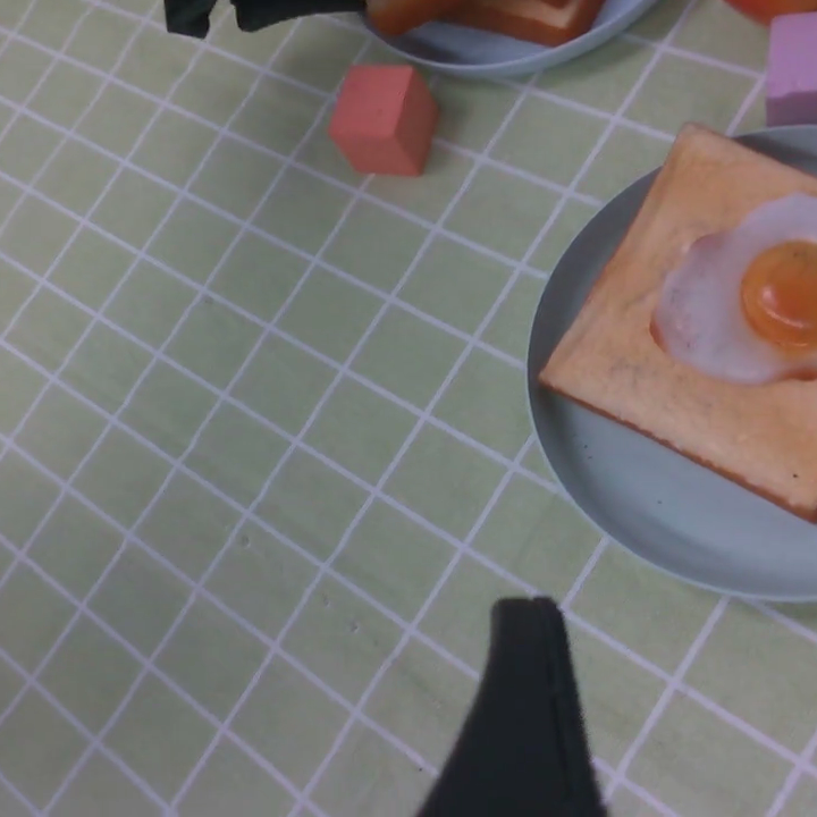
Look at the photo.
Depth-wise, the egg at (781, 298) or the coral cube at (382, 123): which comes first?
the egg
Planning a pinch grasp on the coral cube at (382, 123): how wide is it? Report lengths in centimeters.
4.8cm
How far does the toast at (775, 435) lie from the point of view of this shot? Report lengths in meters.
0.366m
